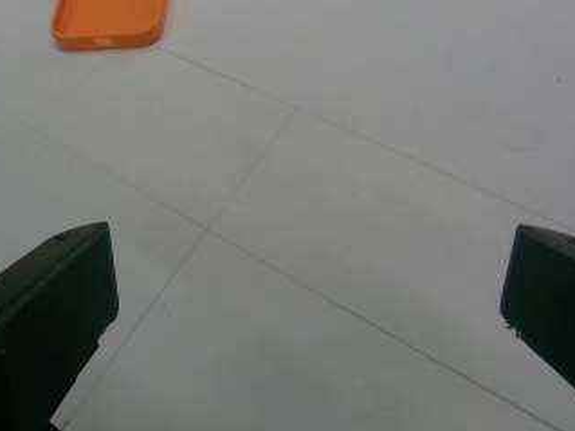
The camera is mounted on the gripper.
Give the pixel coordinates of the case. (109, 22)
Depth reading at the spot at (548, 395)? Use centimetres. Approx. 16.9 cm
